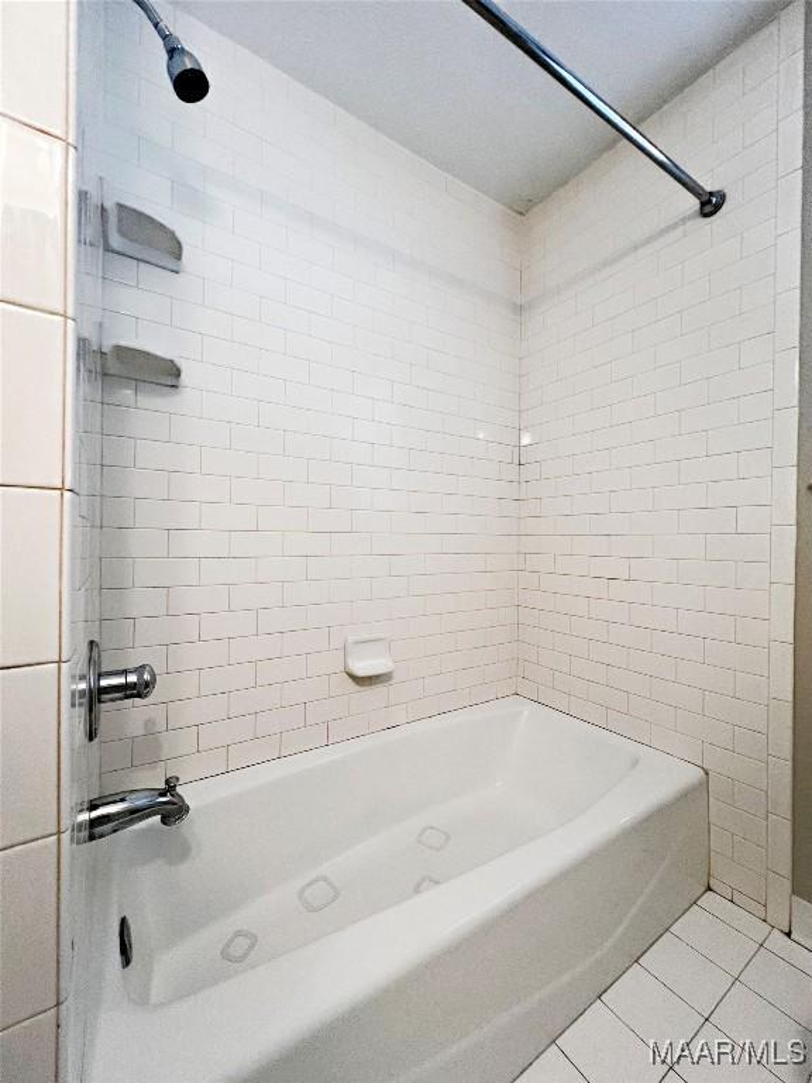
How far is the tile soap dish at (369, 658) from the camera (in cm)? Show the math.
Edge pixels: (343, 662), (394, 662)
True span ≈ 18.6 cm
Apparent span = 394 - 343 = 51 px
Focal length ≈ 430 px
Depth = focal length × true span / apparent span = 430 × 18.6 / 51 = 156.8 cm
